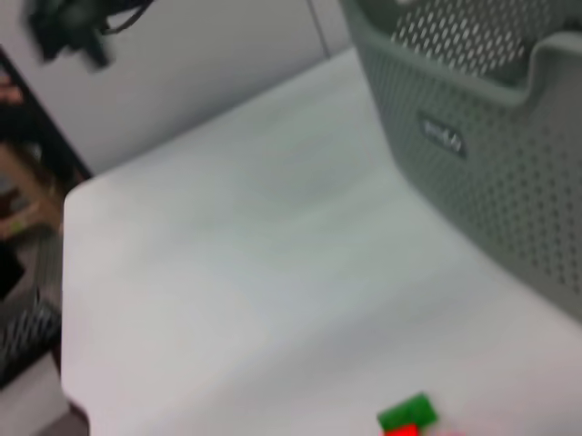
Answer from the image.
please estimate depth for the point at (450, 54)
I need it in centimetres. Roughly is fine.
53 cm
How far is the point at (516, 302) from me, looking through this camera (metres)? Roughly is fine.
0.36 m
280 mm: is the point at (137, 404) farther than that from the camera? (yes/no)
yes
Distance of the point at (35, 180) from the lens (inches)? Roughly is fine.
87 in
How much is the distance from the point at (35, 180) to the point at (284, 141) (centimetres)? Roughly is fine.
185 cm
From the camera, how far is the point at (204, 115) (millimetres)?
819 mm
